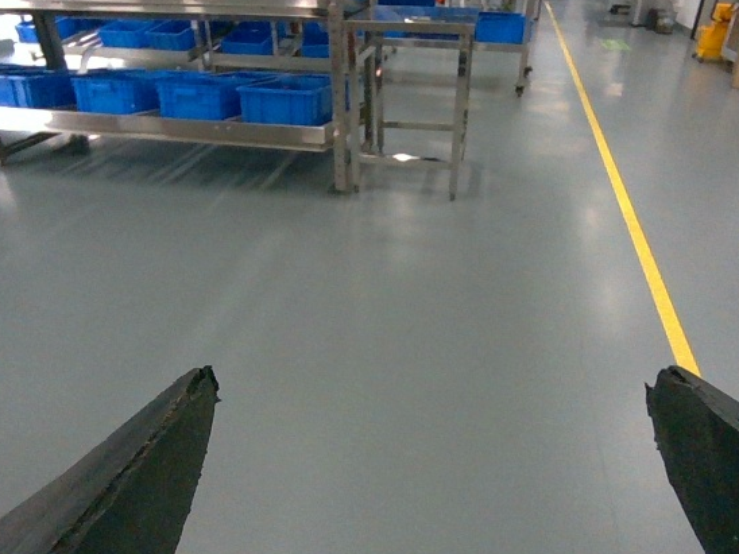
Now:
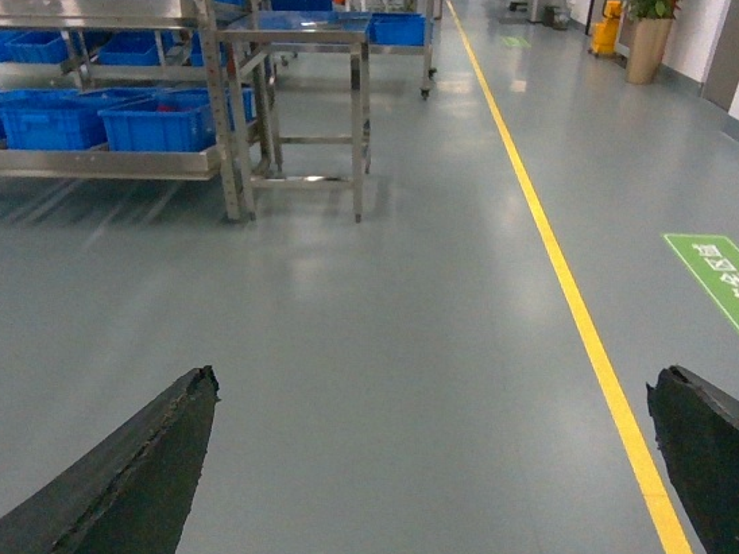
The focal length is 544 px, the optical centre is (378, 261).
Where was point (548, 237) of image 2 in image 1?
[634, 227]
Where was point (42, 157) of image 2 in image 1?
[187, 124]
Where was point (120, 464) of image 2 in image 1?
on the gripper
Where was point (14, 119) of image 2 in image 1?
[168, 91]
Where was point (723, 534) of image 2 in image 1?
on the gripper
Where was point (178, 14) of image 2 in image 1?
[314, 4]
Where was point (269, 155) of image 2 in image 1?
[371, 138]
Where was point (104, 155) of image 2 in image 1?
[238, 125]
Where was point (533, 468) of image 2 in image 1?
[604, 413]
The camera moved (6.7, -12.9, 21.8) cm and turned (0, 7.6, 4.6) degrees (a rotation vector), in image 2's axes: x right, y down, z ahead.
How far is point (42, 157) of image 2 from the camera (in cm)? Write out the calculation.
Same point in image 1: (187, 124)
Lens distortion: small
Corrected for the turn = (187, 124) rotated by (0, -7.6, -4.6) degrees = (90, 136)
Parallax in x = 90 − 42 = 48 px
Pixels from centre = 90 − 378 = -288 px
Depth = (focal length × move right − pixels from centre × move ahead) ÷ parallax = (544 × 6.7 − (-288) × 21.8) ÷ 48 = (3644.8 − (-6278.4)) ÷ 48 = 9923.2 ÷ 48 = 206.7 cm
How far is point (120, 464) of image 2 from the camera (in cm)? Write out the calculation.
Same point in image 1: it moves with the camera, so can't triangulate
Estimated depth ≈ 7.2 cm
